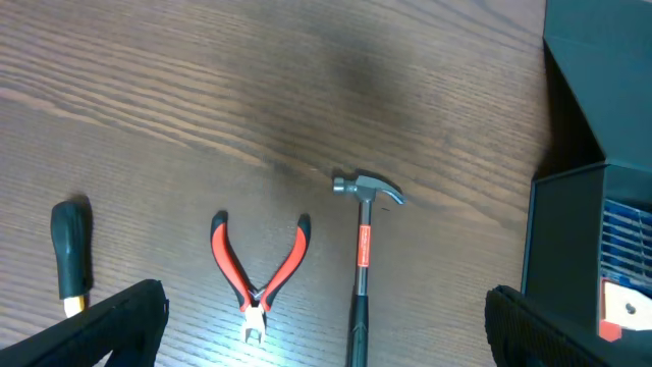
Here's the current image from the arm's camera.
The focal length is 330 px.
How far the fingers are from the green-handled screwdriver? Measure in centimetres. A rough figure will do. Don't use digits.
twenty-six centimetres
